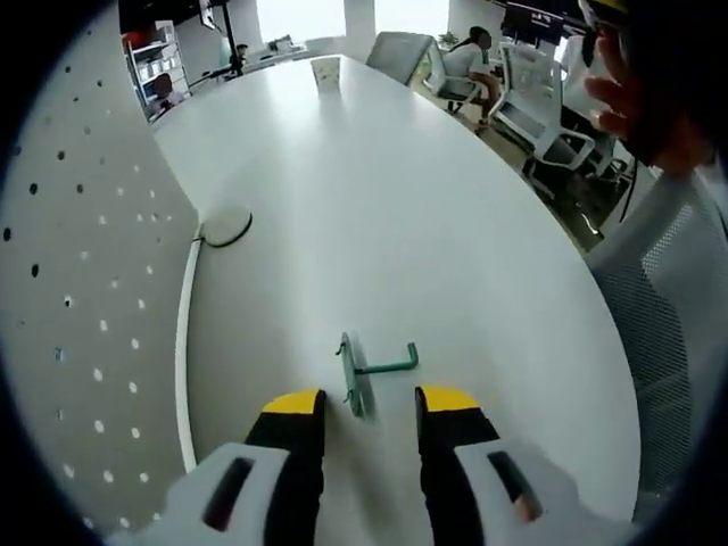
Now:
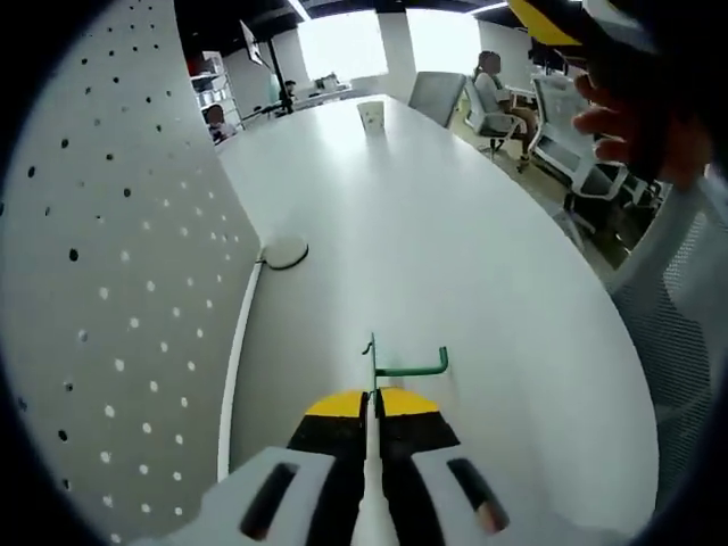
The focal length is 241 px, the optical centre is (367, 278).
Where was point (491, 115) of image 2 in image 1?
[453, 79]
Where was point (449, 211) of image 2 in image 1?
[412, 172]
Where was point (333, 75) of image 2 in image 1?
[288, 37]
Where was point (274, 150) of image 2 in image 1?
[220, 114]
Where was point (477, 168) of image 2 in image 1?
[440, 128]
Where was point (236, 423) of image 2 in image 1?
[197, 436]
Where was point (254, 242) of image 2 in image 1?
[191, 219]
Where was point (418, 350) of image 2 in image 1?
[385, 338]
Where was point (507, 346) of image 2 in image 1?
[485, 328]
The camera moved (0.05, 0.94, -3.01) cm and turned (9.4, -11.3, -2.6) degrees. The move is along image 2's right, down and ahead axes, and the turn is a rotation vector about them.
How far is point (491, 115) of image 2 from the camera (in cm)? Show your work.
In image 1: (453, 79)
Lens distortion: too large to triangulate
Estimated depth ≈ 143.7 cm
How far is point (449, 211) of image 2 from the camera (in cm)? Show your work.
In image 1: (412, 172)
Lens distortion: too large to triangulate
Estimated depth ≈ 26.3 cm
